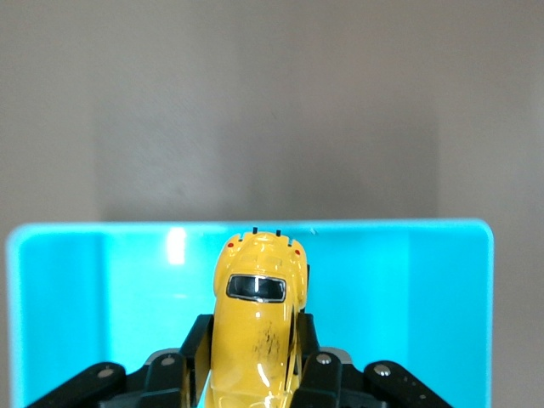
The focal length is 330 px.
> Next: point (247, 379) or point (93, 44), which is closer to the camera? Reply in plain English.
For point (247, 379) versus point (93, 44), closer to the camera is point (247, 379).
> If I'm looking through this camera, how far away is point (263, 306) (cm)? Reply in plain English.
Looking through the camera, point (263, 306) is about 14.0 cm away.
> What's the distance to point (315, 344) from the camera position (cm)? Reply in plain English.
The picture puts point (315, 344) at a depth of 13.0 cm.
